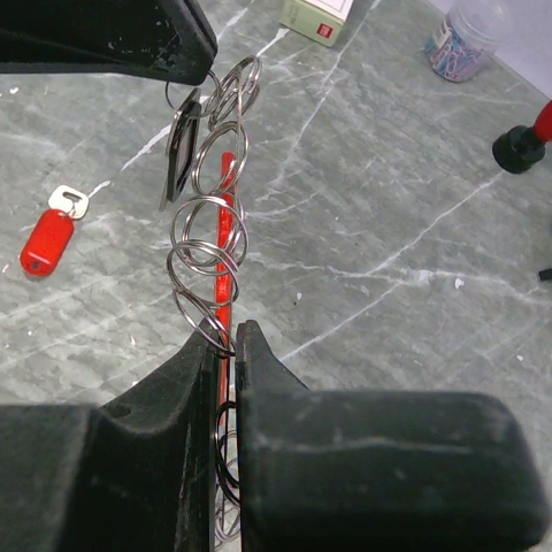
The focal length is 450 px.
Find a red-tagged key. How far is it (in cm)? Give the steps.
Pixel: (46, 246)
Edges: (31, 273), (64, 212)
Apparent size = sqrt((64 - 31)^2 + (273 - 212)^2) = 69 px
True size ≈ 4.7 cm
Depth = focal length * true size / apparent size = 450 * 4.7 / 69 = 30.7 cm
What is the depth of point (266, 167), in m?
0.365
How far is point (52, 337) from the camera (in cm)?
28.7
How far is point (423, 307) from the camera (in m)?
0.357
